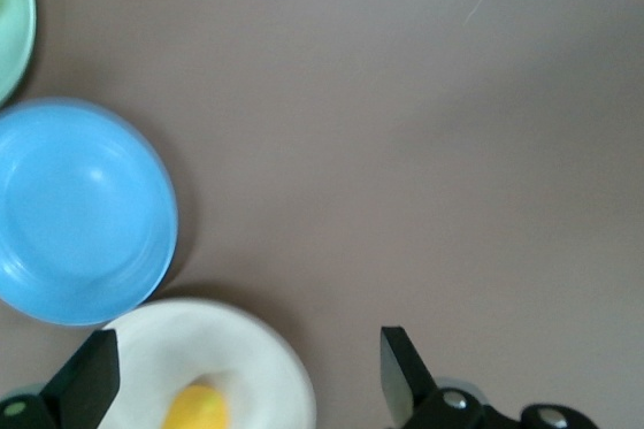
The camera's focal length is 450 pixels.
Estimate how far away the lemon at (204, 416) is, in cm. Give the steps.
Actual size ≈ 5.3 cm
Opposite edges: (167, 416), (227, 416)
Size in the image = 227 - 167 = 60 px
Depth = focal length · actual size / size in the image = 450 · 5.3 / 60 = 39.8 cm
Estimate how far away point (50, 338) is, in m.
0.431
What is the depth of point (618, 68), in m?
0.355
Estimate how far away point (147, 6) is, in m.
0.367
